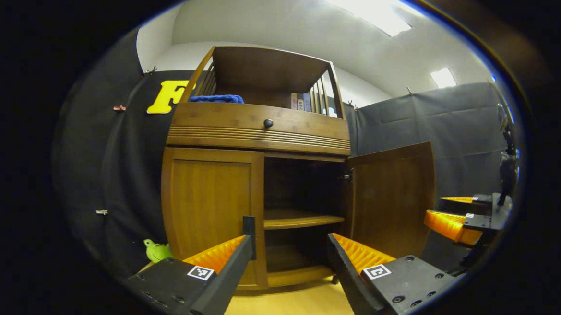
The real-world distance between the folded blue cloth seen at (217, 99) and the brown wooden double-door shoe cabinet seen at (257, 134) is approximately 0.228 m.
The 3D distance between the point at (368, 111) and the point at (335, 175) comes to 1.118 m.
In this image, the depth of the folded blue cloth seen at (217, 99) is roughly 0.462 m.
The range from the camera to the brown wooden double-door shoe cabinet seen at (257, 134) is 0.413 m.
